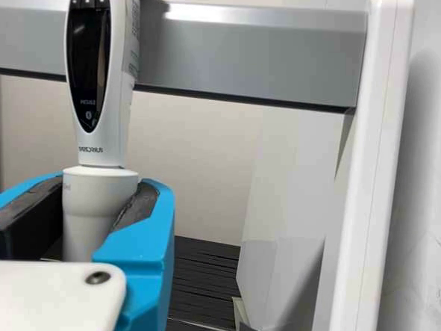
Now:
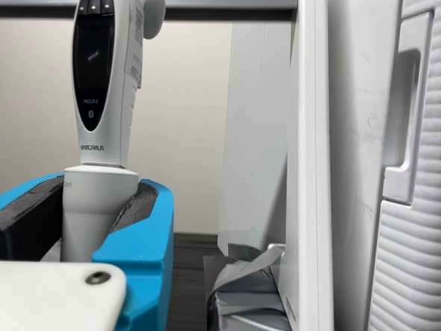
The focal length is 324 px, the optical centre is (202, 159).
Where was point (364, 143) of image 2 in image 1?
[427, 318]
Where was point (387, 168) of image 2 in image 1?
out of view
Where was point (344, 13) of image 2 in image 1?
[426, 111]
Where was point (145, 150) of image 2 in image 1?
[174, 142]
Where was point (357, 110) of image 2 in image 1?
[425, 265]
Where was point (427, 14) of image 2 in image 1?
out of view
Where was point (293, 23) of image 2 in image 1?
[347, 125]
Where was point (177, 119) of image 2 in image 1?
[211, 113]
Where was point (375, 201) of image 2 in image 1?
out of view
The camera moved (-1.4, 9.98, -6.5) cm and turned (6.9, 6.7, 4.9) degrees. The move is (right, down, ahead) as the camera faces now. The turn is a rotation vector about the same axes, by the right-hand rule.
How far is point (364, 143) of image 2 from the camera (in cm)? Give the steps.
In image 1: (427, 318)
Lens distortion: small
Corrected for the turn = (427, 318) rotated by (-6.9, -6.7, -4.9) degrees = (401, 337)
Disparity in y = 337 - 143 = 194 px
Pixels from centre = 337 - 159 = 178 px
Depth = (focal length * move down - pixels from centre * move ahead) / disparity = (324 * 9.98 - 178 * (-6.5)) / 194 = (3233.52 - (-1157)) / 194 = 4390.52 / 194 = 22.6 cm
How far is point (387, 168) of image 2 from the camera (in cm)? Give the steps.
In image 1: out of view, so can't triangulate
Depth: about 20.9 cm
